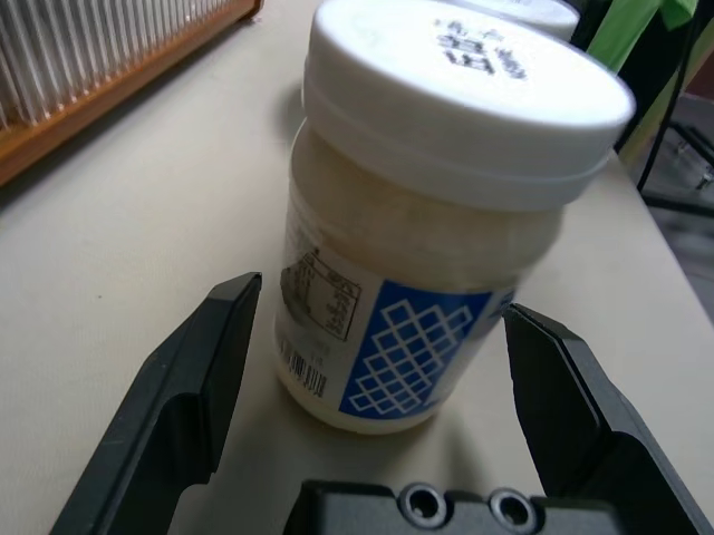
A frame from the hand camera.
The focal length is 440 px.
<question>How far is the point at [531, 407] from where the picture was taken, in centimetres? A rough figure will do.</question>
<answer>Approx. 9 cm.</answer>
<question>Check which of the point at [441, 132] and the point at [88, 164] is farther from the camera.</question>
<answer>The point at [88, 164].</answer>
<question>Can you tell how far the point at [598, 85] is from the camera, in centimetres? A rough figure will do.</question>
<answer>Approx. 8 cm.</answer>
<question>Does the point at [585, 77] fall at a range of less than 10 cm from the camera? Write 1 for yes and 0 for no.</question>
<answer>1</answer>
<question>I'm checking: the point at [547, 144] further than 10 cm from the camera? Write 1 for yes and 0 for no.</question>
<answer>0</answer>
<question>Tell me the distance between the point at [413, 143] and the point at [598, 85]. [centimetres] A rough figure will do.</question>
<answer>Approx. 4 cm.</answer>
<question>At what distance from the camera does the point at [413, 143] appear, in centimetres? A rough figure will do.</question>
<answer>Approx. 6 cm.</answer>
